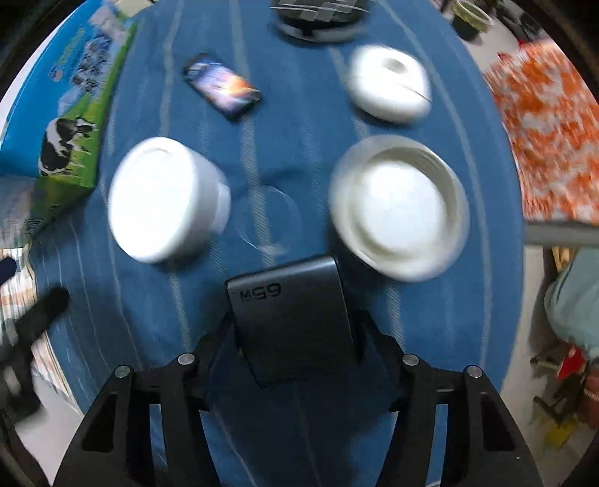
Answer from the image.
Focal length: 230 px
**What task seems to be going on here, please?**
Picking up or placing a charger block

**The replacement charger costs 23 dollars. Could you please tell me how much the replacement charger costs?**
The replacement charger costs 23 dollars.

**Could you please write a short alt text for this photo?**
A gripper reaches over a striped blue cloth with a dark block, white containers and other small items on it.

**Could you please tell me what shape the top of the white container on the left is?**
Round

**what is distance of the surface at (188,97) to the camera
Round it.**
11 centimetres.

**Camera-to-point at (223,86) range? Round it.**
10 centimetres.

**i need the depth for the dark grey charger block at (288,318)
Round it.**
10 centimetres.

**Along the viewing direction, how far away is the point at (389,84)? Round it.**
8 centimetres.

